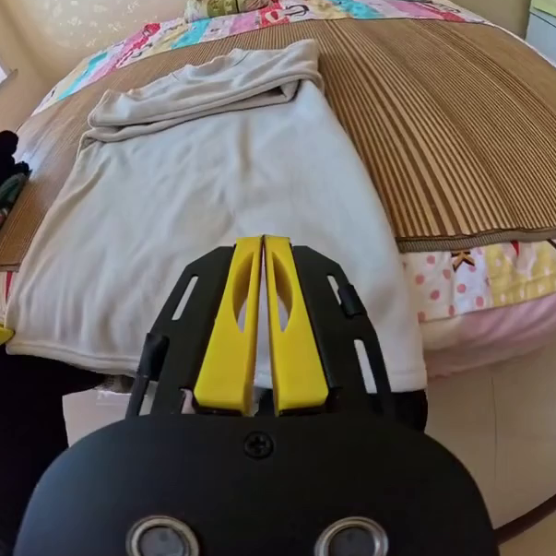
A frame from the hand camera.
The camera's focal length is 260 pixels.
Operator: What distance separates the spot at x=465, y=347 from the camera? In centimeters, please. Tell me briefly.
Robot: The z-distance from the camera to the spot at x=465, y=347 is 21.1 centimeters.
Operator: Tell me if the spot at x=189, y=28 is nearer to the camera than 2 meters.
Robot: yes
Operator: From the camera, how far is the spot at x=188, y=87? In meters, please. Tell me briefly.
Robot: The distance from the camera to the spot at x=188, y=87 is 0.353 meters.
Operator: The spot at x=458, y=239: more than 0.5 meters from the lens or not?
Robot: no
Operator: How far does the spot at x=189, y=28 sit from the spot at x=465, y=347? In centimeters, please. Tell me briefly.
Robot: From the spot at x=465, y=347 to the spot at x=189, y=28 it is 150.1 centimeters.
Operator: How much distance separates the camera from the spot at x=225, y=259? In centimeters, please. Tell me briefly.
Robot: Relative to the camera, the spot at x=225, y=259 sits at a depth of 10.2 centimeters.
